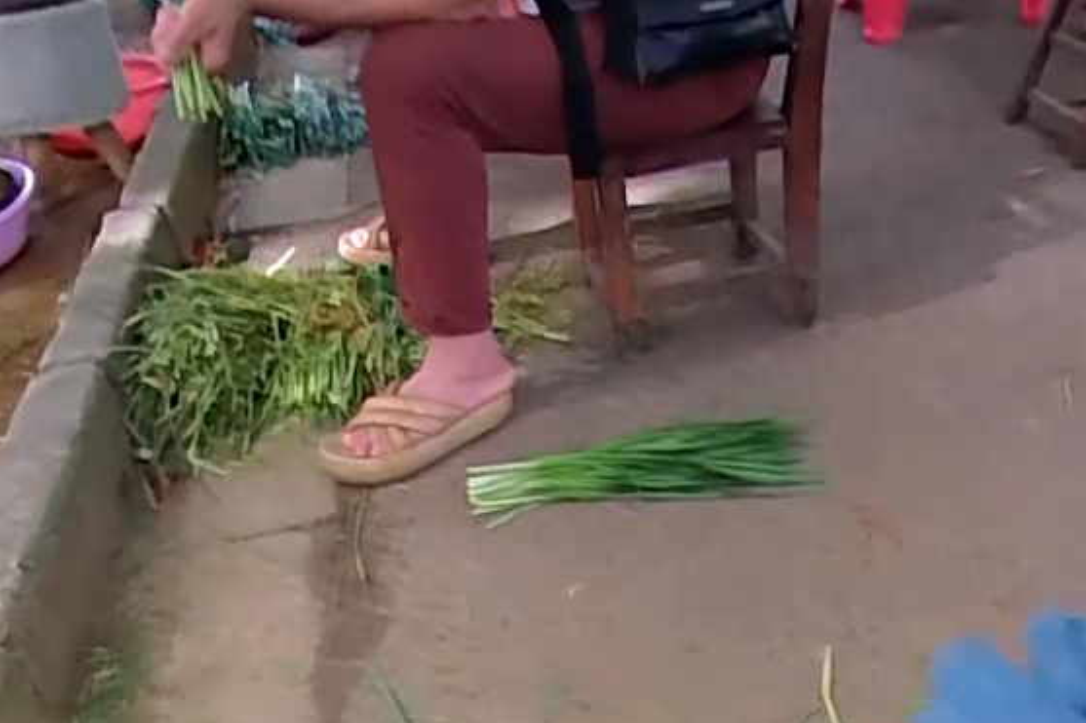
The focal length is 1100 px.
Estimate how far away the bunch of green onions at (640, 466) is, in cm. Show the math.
Edge pixels: (465, 482), (806, 448)
True span ~ 37.7 cm
Apparent span = sqrt((806 - 465)**2 + (482 - 448)**2) = 343 px
Depth = focal length * true span / apparent span = 1100 * 37.7 / 343 = 120.9 cm
